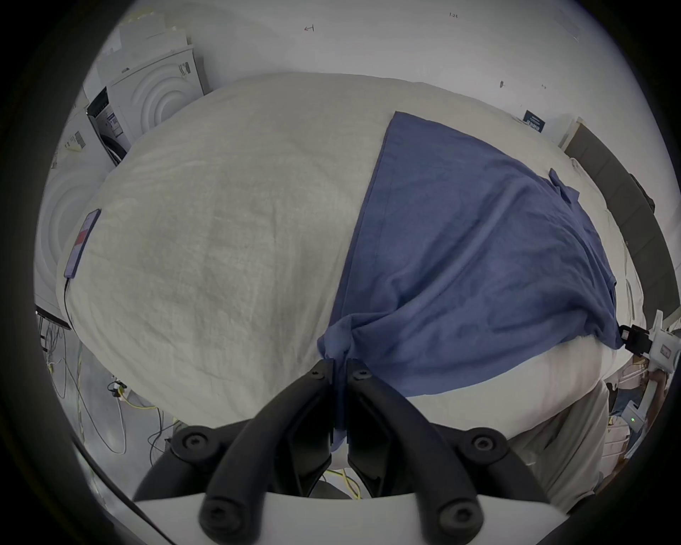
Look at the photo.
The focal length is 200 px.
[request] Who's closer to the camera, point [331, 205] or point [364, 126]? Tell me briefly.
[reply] Point [331, 205], I think.
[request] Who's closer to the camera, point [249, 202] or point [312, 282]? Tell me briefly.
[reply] Point [312, 282], I think.
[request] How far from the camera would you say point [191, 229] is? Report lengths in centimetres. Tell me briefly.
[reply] Looks like 17.8cm.
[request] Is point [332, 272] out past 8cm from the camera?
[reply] yes
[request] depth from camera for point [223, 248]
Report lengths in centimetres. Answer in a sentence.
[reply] The depth is 17.0cm.
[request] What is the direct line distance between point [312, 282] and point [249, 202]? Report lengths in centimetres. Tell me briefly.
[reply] Estimated: 11.8cm.
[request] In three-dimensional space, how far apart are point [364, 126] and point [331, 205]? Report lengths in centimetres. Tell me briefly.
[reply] 20.1cm
